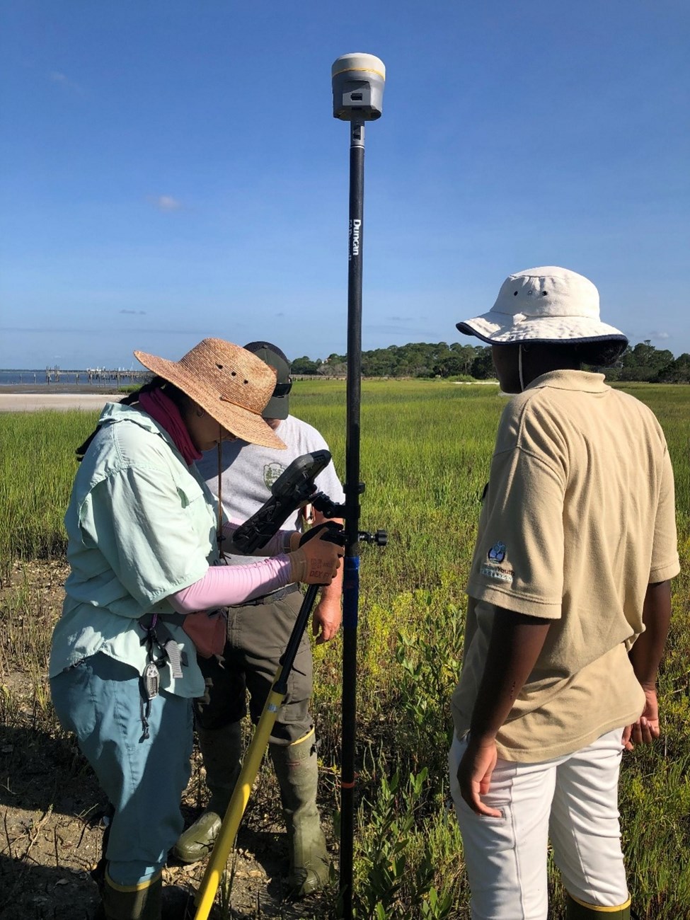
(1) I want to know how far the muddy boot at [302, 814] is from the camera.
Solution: Close to 2.37 meters.
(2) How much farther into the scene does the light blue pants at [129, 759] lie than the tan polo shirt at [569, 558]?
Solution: 0.26 meters more distance.
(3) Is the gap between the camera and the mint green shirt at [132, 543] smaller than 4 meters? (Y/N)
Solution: Y
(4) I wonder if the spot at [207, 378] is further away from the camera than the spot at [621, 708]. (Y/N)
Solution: Y
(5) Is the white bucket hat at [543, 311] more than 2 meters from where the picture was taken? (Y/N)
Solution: N
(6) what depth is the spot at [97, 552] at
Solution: 1.73 meters, roughly.
